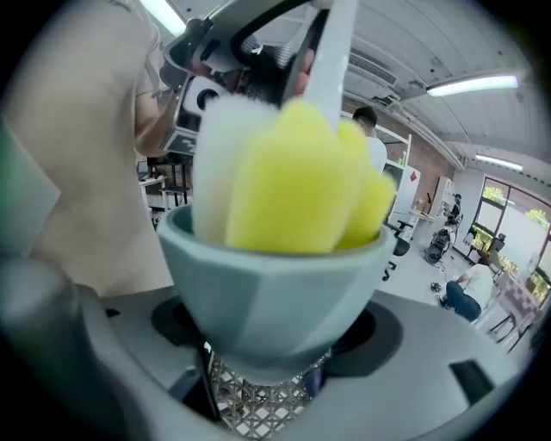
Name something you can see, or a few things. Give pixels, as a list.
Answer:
- pale blue-grey faceted cup (276, 276)

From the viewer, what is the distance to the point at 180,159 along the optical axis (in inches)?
64.23

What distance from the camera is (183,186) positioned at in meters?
1.879

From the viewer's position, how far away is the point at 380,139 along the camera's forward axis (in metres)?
1.638

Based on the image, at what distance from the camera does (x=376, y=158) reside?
2.669 feet
